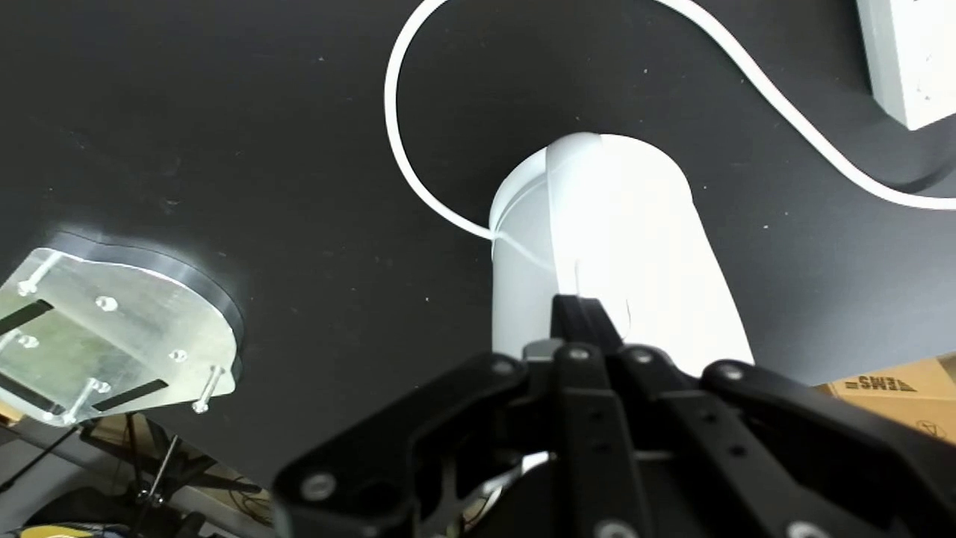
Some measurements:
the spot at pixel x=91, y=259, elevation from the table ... 1.6cm
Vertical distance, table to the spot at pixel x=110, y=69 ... 0.0cm
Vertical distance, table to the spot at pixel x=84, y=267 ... 1.8cm
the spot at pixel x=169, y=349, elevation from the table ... 1.8cm
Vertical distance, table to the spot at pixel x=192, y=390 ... 1.8cm
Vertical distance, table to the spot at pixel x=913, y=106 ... 3.9cm
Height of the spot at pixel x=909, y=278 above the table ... 0.0cm
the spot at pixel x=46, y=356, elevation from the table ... 1.8cm
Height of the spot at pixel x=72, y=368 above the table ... 1.9cm
